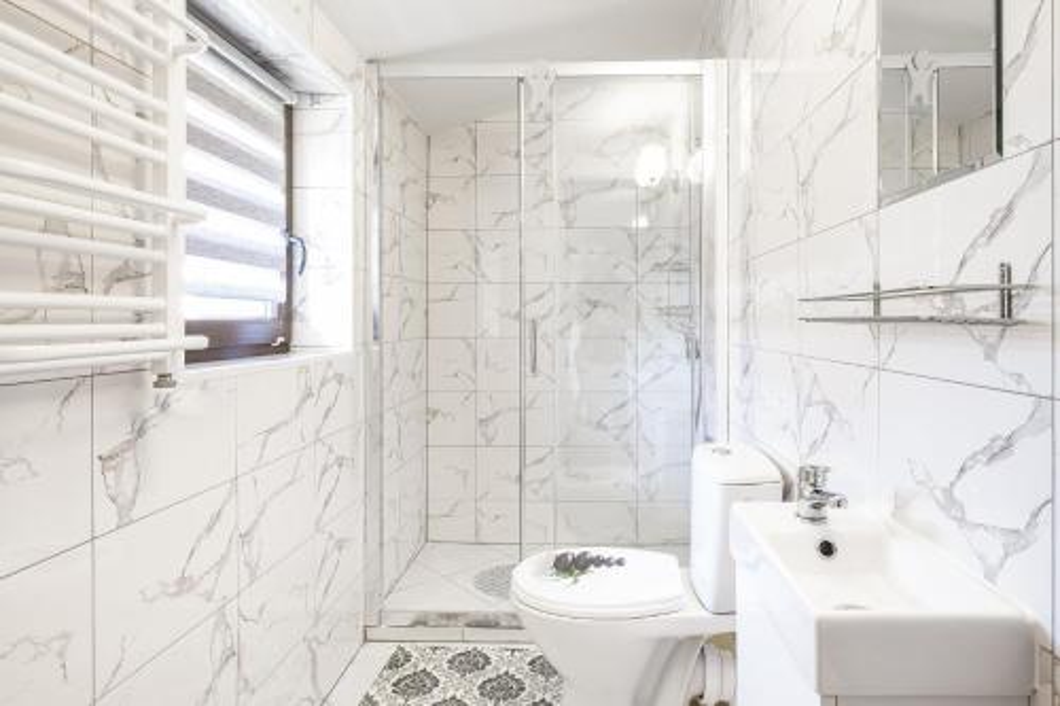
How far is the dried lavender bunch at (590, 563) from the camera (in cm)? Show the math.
Opposite edges: (551, 566), (624, 562)
Physical span ≈ 21.6 cm
Span in pixels = sqrt((624 - 551)^2 + (566 - 562)^2) = 73 px
Focal length ≈ 700 px
Distance from the camera = focal length * physical span / span in pixels = 700 * 21.6 / 73 = 207.1 cm
